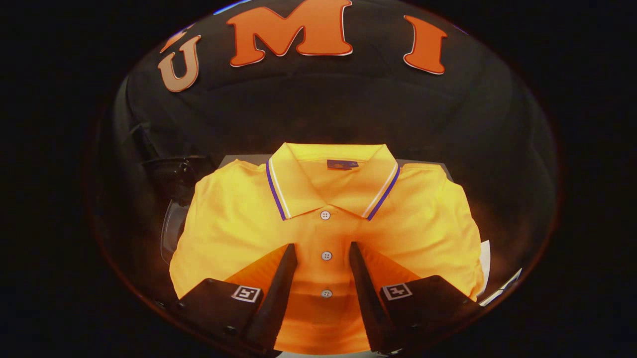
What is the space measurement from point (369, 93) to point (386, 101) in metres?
0.072

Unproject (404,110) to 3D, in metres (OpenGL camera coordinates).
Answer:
(0.300, 0.315, -0.485)

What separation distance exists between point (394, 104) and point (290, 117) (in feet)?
1.240

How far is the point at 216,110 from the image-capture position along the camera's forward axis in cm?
47.2

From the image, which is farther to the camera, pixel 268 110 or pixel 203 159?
pixel 268 110

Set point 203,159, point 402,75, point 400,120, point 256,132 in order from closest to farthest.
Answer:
point 203,159 → point 402,75 → point 400,120 → point 256,132

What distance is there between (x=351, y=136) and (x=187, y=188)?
61.1cm

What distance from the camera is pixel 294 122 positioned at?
0.554 meters

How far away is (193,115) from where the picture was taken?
18.38 inches

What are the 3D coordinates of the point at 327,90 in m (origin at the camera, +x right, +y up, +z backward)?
(0.015, 0.352, -0.441)

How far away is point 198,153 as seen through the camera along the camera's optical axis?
67.4cm

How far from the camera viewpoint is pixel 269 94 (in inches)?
17.58

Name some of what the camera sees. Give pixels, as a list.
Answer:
- folded orange polo shirt (423, 219)
- washing machine lid (171, 231)

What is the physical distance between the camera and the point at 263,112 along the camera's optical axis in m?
0.509

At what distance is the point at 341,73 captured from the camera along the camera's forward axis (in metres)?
0.386

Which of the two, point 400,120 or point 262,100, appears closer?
point 262,100

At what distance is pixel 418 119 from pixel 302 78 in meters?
0.459

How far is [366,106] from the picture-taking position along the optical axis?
0.489 meters
